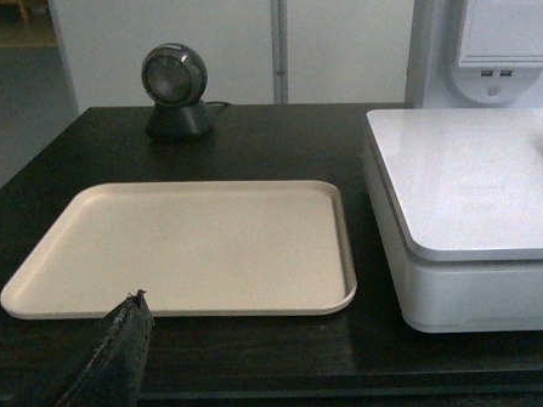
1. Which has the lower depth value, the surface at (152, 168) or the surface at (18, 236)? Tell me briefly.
The surface at (18, 236) is closest.
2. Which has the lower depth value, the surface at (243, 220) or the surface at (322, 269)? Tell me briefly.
The surface at (322, 269) is closest.
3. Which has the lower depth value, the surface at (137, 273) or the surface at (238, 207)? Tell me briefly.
The surface at (137, 273) is closest.
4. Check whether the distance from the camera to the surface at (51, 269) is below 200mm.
No
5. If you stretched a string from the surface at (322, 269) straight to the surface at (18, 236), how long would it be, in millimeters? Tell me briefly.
~319mm
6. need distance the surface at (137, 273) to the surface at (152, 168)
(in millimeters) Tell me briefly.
Best guess: 227mm.
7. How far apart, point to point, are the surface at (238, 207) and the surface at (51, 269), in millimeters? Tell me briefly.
195mm
